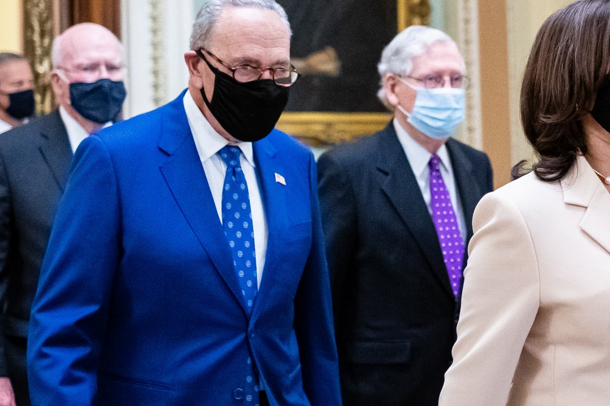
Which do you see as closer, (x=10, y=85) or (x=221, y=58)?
(x=221, y=58)

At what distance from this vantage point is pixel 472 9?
24.8 feet

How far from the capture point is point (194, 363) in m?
2.40

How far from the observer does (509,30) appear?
7.54 metres

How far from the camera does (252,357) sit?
8.08 ft

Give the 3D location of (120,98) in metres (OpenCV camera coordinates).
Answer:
(-0.59, -0.33, 3.95)

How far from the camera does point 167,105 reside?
2.62 meters

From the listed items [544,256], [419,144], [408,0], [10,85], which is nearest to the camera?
[544,256]

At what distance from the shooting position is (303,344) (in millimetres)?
2735

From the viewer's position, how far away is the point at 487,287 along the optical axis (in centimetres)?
206

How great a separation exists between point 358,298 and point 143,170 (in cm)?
115

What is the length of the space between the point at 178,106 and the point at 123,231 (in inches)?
13.5

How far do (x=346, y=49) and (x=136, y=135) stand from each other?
188 inches

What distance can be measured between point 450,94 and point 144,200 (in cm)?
150

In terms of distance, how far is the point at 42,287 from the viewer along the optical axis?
2.41 metres

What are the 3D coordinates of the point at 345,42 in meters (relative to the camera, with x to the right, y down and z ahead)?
(0.24, -0.94, 7.20)

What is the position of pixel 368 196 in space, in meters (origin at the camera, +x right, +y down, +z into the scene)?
(0.18, -0.02, 3.50)

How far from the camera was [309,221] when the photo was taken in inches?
105

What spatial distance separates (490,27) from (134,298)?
5.51 metres

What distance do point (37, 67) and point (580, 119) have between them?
589cm

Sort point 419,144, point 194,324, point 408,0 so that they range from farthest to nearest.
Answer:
point 408,0
point 419,144
point 194,324

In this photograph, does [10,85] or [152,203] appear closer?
[152,203]

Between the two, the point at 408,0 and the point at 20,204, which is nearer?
the point at 20,204
